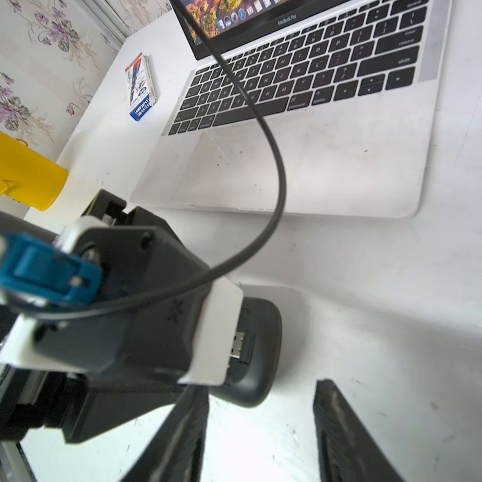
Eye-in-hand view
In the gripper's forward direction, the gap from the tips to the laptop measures 0.206 m.
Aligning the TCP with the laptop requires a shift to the right.
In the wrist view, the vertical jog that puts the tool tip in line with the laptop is 0.109 m up.
